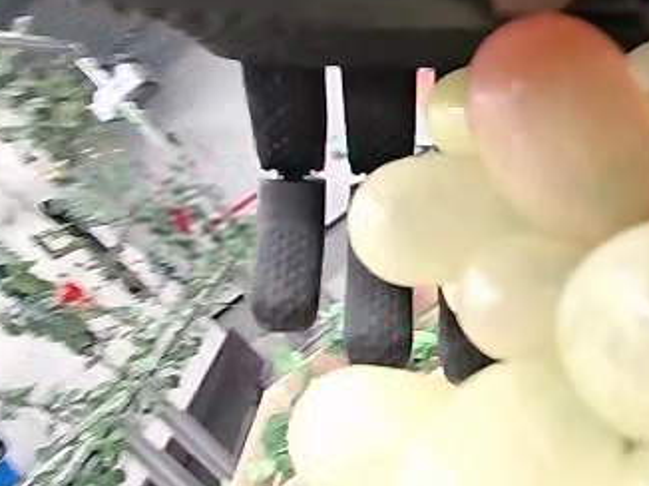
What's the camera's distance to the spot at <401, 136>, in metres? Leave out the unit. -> 0.130
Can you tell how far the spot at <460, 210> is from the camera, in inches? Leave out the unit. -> 3.3
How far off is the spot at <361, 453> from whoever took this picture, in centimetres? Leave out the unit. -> 7.9
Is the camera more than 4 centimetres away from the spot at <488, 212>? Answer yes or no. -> Yes
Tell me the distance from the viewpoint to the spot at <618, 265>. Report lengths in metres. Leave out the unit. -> 0.058
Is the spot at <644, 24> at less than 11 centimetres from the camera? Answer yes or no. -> Yes
